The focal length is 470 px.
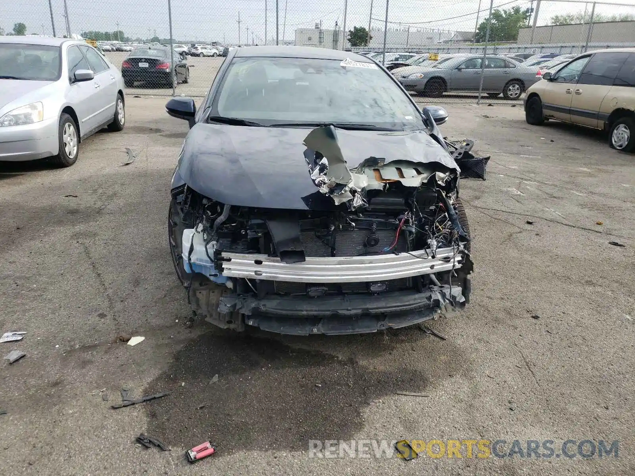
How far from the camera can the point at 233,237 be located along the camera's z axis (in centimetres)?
274

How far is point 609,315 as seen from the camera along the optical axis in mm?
3566

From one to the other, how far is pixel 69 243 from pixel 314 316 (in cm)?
287

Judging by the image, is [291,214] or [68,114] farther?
[68,114]

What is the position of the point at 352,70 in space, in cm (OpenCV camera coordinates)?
(33, -158, 443)

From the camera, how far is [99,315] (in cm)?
328

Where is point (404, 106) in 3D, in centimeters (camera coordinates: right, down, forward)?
(78, -118, 421)

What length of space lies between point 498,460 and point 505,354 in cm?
92

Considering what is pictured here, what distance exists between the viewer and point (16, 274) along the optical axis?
3.78 m

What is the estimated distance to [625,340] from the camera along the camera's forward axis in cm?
326

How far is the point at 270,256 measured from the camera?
8.46 feet

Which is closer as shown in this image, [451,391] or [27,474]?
[27,474]

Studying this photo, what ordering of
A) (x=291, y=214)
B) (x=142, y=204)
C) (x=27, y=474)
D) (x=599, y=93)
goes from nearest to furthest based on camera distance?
(x=27, y=474), (x=291, y=214), (x=142, y=204), (x=599, y=93)

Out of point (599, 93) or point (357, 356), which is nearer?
point (357, 356)

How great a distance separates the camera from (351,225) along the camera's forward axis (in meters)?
2.81

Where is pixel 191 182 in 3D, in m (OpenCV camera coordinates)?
(-0.74, -0.33, 2.76)

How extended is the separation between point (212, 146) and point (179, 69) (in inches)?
597

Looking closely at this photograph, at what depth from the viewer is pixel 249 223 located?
2.68 m

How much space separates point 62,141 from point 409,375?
5.77 m

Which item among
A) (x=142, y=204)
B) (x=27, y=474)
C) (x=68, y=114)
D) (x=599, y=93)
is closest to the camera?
(x=27, y=474)

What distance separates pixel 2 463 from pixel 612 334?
3.72m

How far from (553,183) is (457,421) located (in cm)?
553

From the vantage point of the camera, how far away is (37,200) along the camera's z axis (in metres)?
5.42
